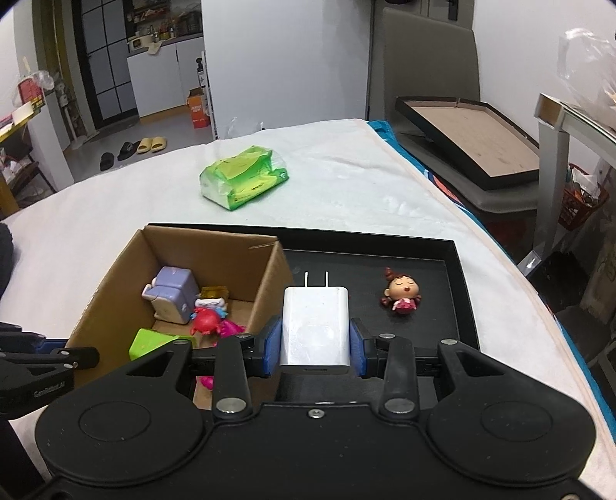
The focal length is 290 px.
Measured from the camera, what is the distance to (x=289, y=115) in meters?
1.49

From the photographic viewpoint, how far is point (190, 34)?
6.074 ft

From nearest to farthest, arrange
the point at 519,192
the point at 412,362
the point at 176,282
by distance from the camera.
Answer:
the point at 412,362
the point at 176,282
the point at 519,192

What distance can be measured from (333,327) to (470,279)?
26.3 cm

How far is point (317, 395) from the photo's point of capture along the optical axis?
234mm

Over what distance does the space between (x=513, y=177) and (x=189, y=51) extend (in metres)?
2.59

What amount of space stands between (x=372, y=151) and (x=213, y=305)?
44.1cm

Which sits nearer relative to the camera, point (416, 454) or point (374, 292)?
point (416, 454)

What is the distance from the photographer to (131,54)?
1.68m

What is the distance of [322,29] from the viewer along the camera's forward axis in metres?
1.18

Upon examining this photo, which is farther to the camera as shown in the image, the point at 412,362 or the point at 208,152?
the point at 208,152

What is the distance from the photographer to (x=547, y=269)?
0.54 meters

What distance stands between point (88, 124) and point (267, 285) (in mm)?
3491

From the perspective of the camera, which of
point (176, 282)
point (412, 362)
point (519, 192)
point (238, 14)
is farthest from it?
point (238, 14)

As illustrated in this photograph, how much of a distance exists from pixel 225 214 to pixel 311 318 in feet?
1.12

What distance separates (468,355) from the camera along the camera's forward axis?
77mm

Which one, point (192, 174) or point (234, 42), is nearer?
point (192, 174)

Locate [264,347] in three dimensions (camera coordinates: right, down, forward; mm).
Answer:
(-19, 34, 99)

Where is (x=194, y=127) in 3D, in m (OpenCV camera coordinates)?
(-0.926, -0.954, 1.897)

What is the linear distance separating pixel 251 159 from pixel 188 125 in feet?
6.30

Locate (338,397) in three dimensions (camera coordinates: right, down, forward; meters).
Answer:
(0.020, 0.128, 0.233)

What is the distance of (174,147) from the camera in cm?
169.1

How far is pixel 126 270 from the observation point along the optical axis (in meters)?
0.23
